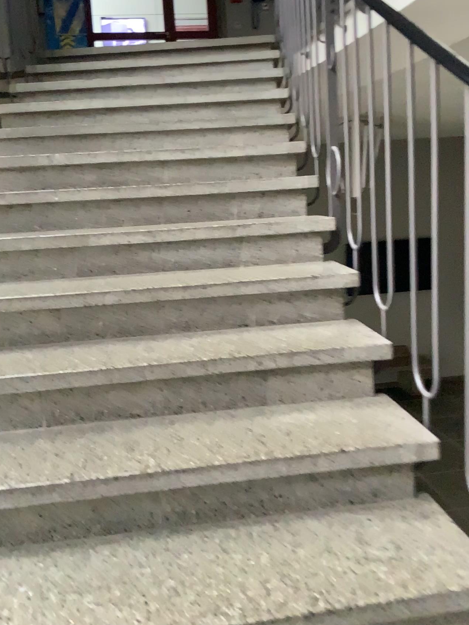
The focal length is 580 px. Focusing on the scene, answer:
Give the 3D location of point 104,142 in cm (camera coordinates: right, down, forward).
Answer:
(-64, -84, 286)

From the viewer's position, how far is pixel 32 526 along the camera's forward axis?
1337 mm

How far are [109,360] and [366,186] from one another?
950mm

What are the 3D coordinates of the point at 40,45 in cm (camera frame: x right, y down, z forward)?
(-138, -190, 413)

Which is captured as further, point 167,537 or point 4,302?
point 4,302

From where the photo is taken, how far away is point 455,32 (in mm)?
2906

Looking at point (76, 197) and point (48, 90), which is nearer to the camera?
point (76, 197)

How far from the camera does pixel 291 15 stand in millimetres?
2720

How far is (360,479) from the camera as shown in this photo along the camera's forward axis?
4.56ft

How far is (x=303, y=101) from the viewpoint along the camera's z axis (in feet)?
9.10

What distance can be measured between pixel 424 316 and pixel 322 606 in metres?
0.73

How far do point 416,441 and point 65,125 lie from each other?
8.03ft

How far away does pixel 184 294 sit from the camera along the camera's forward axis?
1871 millimetres

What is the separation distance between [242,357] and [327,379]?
0.25 metres

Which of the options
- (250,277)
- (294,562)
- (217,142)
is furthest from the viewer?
(217,142)

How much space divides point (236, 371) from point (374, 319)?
1.74 ft

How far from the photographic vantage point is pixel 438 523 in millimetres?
1317

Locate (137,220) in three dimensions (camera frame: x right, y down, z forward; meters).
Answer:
(-0.38, -0.37, 2.30)

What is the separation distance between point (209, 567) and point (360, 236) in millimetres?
1112

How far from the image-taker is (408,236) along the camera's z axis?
1.52m

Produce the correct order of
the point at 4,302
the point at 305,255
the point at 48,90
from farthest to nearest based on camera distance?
the point at 48,90, the point at 305,255, the point at 4,302

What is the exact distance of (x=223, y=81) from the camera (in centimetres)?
338

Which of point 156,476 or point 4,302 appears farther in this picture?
point 4,302
